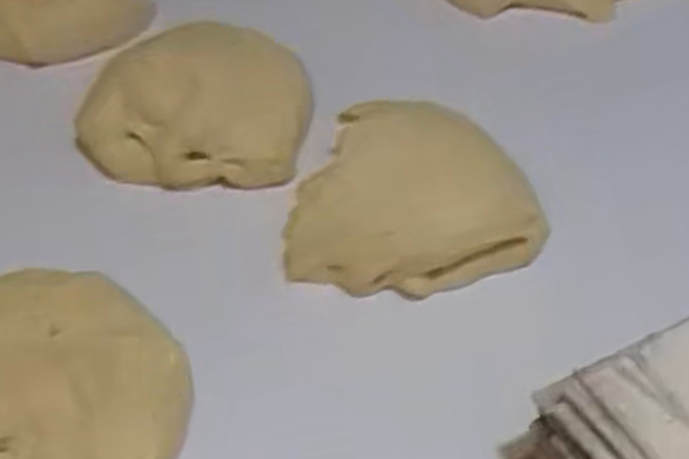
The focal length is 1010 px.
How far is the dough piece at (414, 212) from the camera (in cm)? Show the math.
Edges: (281, 233), (548, 231)
Physical size ≈ 20.5 cm
Size in pixels = √((548 − 281)² + (233 − 231)²) = 267 px
Distance from the camera = focal length × physical size / size in pixels = 1010 × 20.5 / 267 = 77.5 cm
